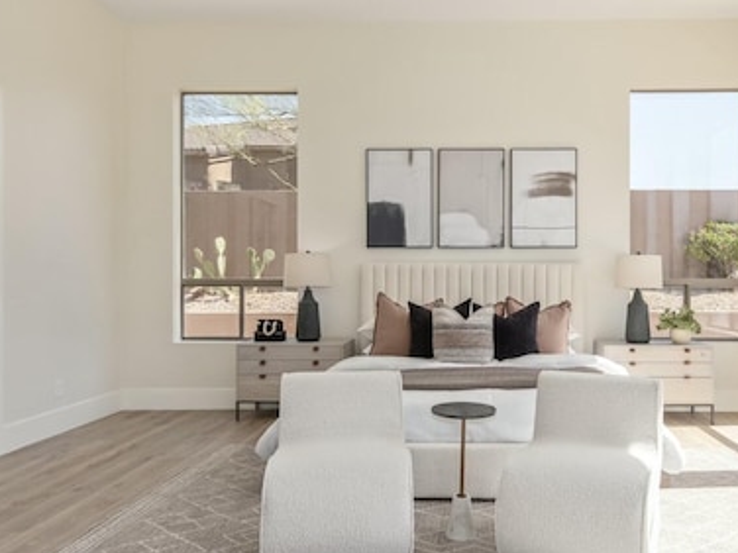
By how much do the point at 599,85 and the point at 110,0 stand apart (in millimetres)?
4368

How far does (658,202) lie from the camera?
19.8ft

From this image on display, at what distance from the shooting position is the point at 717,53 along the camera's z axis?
5.88 metres

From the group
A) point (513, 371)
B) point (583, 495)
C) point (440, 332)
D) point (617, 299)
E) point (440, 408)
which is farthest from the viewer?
point (617, 299)

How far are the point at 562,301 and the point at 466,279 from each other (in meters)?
0.89

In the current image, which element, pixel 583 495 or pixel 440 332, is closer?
pixel 583 495

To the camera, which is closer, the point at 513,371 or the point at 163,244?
the point at 513,371

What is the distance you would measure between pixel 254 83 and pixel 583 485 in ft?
17.2

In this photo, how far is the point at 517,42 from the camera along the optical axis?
617 cm

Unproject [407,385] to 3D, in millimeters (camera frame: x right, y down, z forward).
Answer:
(252, 687, 4224)

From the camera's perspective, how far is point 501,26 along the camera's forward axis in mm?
6192

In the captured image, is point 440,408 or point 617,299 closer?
point 440,408

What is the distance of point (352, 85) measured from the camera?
6409mm

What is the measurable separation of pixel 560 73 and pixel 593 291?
205 centimetres

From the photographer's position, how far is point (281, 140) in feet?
21.8

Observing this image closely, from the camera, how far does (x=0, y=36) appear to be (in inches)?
205

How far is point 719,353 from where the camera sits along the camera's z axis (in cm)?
582

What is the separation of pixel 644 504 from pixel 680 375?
11.5 feet

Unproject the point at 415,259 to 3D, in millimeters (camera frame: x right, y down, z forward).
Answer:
(447, -154, 6280)

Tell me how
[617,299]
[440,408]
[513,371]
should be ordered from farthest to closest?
[617,299], [513,371], [440,408]

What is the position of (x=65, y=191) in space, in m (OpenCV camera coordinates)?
(-2.42, -0.69, 5.90)

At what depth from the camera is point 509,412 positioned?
3678 mm

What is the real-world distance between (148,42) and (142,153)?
41.2 inches
